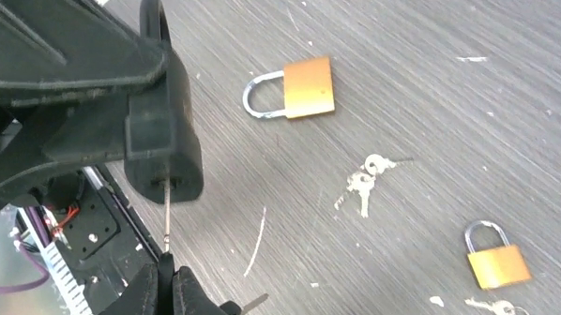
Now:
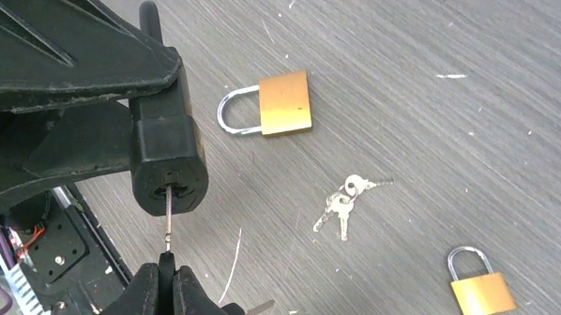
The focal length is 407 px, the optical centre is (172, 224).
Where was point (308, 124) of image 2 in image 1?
[331, 107]
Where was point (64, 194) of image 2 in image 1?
[96, 176]
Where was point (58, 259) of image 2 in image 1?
[91, 236]
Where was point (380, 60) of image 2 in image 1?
[402, 45]
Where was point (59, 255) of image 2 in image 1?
[92, 233]
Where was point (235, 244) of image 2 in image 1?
[260, 221]
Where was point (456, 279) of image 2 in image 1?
[473, 252]
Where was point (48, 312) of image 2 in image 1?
[82, 286]
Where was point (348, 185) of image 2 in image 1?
[369, 164]
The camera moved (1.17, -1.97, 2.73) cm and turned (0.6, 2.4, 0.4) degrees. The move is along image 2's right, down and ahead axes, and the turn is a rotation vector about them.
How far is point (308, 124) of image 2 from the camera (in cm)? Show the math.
Same point in image 1: (331, 107)
Lens distortion: small
Without the rotation = (331, 107) rotated by (-0.6, -2.4, -0.4) degrees = (310, 112)
Parallax in y = 112 - 124 = -12 px
Pixels from centre = 112 - 224 = -112 px
Depth = (focal length * move down - pixels from centre * move ahead) / parallax = (407 * (-1.97) - (-112) * 2.73) / (-12) = (-801.79 - (-305.76)) / (-12) = -496.03 / (-12) = 41.3 cm
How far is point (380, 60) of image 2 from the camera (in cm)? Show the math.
Same point in image 1: (402, 45)
Lens distortion: small
Without the rotation = (402, 45) rotated by (-0.6, -2.4, -0.4) degrees = (378, 52)
Parallax in y = 52 - 60 = -8 px, too small to triangulate
Depth ~ 41.0 cm
